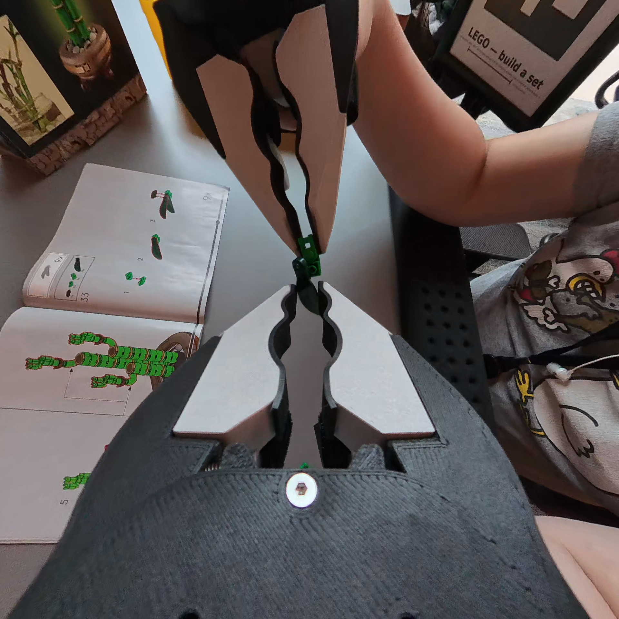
the open instruction booklet located at 117,268 z-depth - 11.4 inches
3D dist the open instruction booklet located at 117,268 to the small bright green clip brick located at 309,252 - 10.3 inches
nearest to cam (the point at 85,196|the small bright green clip brick located at 309,252) - the small bright green clip brick located at 309,252
depth to the point at 466,597 - 1.5 inches
the point at 413,458 to the point at 426,293 straight line - 11.8 inches
the point at 413,458 depth (from camera) - 2.3 inches
spatial distance the point at 106,204 to the point at 564,189 - 20.2 inches
